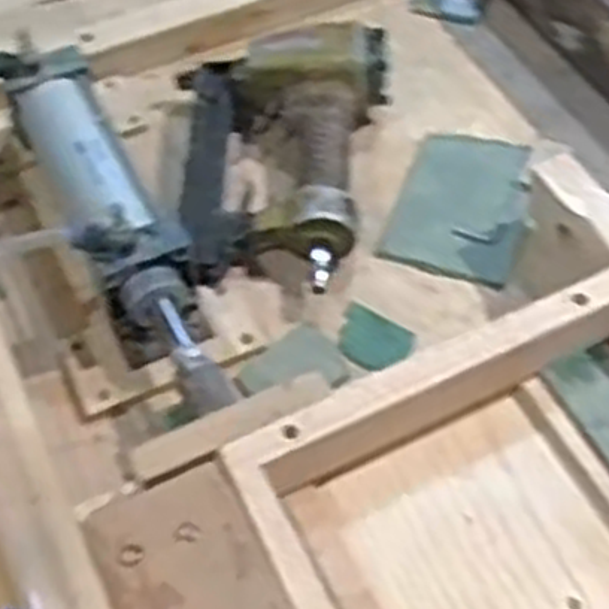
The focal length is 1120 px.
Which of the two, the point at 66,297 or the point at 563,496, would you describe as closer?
the point at 563,496

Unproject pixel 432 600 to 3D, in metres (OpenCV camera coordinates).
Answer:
(0.068, 0.158, 0.608)

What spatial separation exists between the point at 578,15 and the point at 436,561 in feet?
1.468

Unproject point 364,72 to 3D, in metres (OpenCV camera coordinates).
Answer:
(0.044, -0.168, 0.802)

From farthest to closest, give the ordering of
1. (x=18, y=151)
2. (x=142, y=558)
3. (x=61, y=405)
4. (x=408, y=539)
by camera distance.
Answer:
(x=18, y=151) → (x=61, y=405) → (x=408, y=539) → (x=142, y=558)

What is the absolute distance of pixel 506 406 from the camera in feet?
2.230

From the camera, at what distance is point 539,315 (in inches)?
25.80

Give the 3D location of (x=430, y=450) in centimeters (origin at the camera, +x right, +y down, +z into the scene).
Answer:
(7.5, 8.6, 66.6)

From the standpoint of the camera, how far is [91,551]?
1.872 feet

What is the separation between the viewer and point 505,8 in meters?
0.924

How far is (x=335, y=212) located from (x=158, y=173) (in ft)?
0.532

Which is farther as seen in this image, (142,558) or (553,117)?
(553,117)

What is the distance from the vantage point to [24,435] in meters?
0.599

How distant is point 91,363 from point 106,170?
126 millimetres

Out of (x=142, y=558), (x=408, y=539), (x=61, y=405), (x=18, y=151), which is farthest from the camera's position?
(x=18, y=151)

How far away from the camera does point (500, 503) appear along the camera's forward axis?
644 mm

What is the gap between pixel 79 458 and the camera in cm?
68.7

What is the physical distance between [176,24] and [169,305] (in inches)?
11.01

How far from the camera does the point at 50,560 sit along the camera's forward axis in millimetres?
552

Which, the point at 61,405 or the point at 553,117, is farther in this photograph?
the point at 553,117

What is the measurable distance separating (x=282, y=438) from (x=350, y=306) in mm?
164

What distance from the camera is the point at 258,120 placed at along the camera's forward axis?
32.88 inches

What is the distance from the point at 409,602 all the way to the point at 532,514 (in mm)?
89
